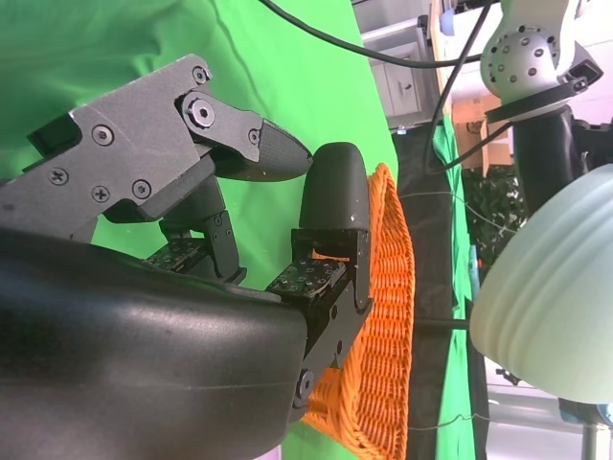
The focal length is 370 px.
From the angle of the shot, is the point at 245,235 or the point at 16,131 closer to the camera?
the point at 16,131

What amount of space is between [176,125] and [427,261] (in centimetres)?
96.2

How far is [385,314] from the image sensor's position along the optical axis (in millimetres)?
467

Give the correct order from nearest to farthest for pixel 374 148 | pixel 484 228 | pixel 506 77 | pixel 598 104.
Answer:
1. pixel 506 77
2. pixel 374 148
3. pixel 598 104
4. pixel 484 228

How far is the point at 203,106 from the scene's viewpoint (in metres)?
0.11

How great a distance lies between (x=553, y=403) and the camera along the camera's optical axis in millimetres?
1305

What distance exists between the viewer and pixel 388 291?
486 mm

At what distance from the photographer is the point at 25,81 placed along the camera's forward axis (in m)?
0.16

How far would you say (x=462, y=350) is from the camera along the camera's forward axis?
0.95m

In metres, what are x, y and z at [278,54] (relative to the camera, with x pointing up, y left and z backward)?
(0.181, 0.034, -0.384)

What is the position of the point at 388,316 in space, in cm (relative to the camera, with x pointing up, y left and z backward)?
(-11.0, -9.7, -46.7)

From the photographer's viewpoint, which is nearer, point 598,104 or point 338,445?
point 338,445

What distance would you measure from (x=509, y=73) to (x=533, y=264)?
15.4 cm

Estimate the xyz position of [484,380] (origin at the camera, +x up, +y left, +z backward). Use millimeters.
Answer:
(-491, -561, -1195)

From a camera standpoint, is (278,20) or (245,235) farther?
(278,20)

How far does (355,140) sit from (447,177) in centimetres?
63.9

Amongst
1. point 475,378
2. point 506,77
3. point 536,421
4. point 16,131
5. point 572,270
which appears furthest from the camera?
point 536,421

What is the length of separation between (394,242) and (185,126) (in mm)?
423

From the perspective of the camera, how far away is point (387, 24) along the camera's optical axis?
2.00m

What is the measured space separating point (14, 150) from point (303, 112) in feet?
1.02

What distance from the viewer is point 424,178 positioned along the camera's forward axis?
1150 mm

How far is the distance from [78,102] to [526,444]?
1.86 metres

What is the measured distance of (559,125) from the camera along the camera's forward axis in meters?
0.29
